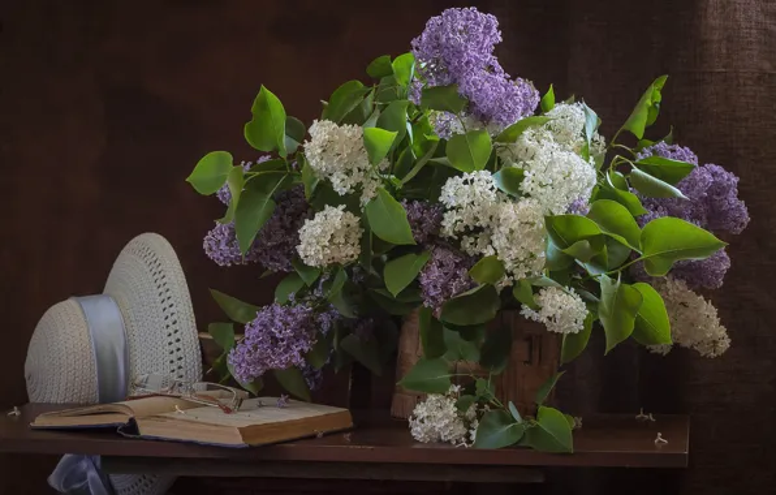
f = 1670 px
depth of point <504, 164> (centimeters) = 170
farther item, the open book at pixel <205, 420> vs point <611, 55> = point <611, 55>
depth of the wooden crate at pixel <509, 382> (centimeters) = 175
